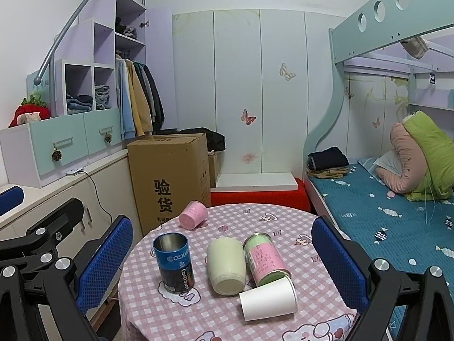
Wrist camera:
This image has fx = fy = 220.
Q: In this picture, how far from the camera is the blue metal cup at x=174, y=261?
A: around 356mm
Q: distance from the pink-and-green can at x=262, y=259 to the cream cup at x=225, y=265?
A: around 71mm
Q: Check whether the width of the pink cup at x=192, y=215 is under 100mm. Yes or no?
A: yes
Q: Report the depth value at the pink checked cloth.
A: around 298mm
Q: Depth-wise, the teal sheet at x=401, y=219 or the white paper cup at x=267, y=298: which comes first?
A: the white paper cup
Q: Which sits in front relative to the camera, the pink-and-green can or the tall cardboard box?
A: the pink-and-green can
